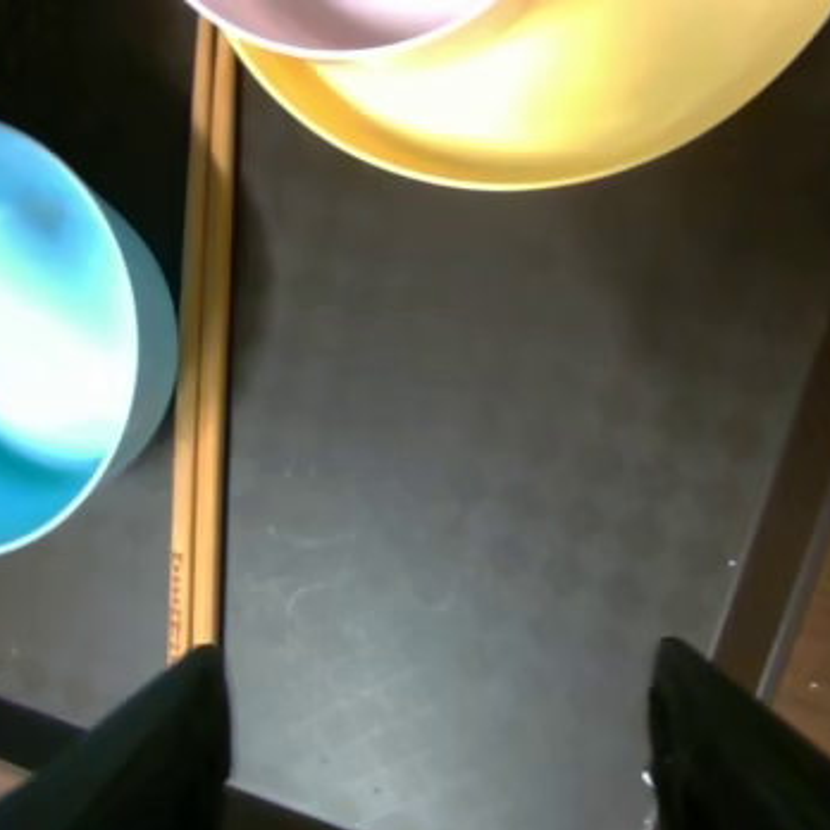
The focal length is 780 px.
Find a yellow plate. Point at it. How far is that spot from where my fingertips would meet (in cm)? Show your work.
Where the fingertips would meet: at (422, 710), depth ≈ 9.5 cm
Yellow plate: at (540, 106), depth ≈ 21.8 cm
Ahead = object depth − fingertip depth = 21.8 − 9.5 = 12.3 cm
Right of the fingertips ≈ 3.3 cm
Down from the fingertips ≈ -12.5 cm
Total distance = √(ahead² + right² + down²) = √(12.3² + 3.3² + (-12.5)²) = 17.8 cm
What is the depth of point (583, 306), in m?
0.223
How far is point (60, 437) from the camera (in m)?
0.253
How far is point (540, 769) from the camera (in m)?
0.237
